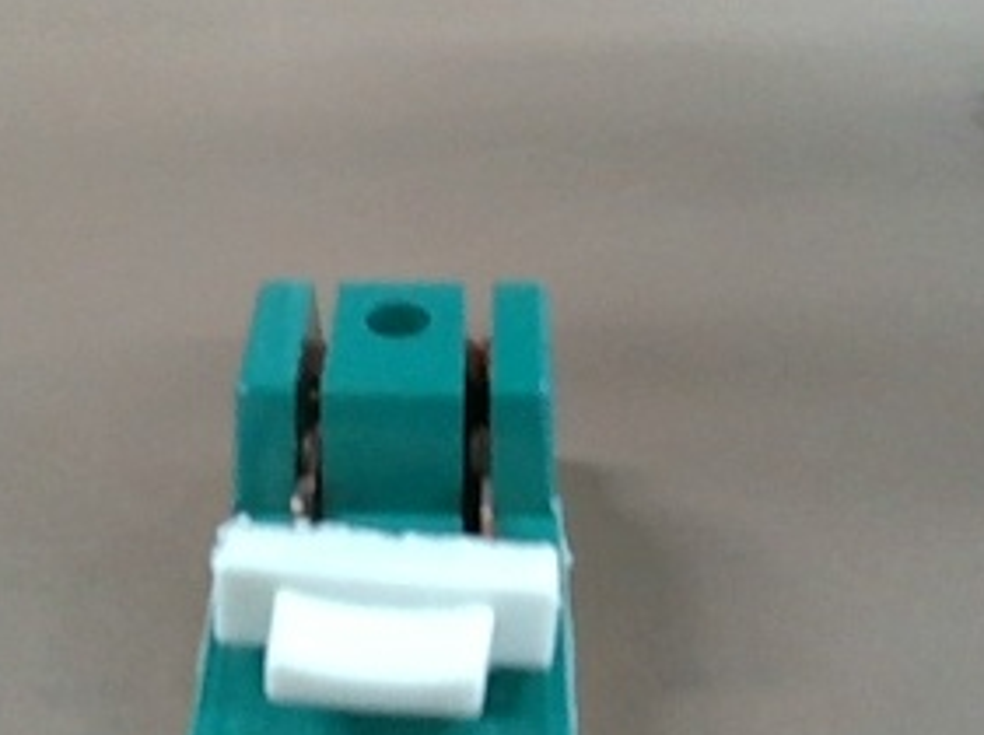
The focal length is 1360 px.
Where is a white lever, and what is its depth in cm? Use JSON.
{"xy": [386, 621], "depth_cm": 15.5}
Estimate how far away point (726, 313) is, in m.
0.276
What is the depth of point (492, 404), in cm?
17.8
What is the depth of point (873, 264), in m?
0.290
